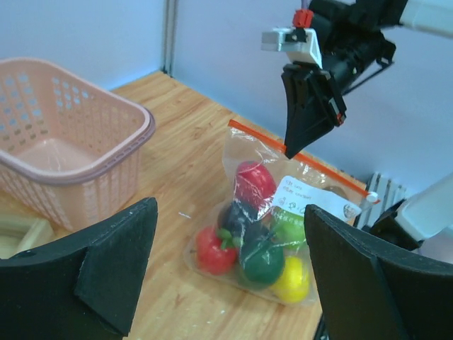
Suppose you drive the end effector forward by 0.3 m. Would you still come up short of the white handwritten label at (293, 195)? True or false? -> false
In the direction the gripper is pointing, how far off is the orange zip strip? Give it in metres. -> 0.22 m
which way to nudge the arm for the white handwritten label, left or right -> right
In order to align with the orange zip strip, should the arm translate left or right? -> right
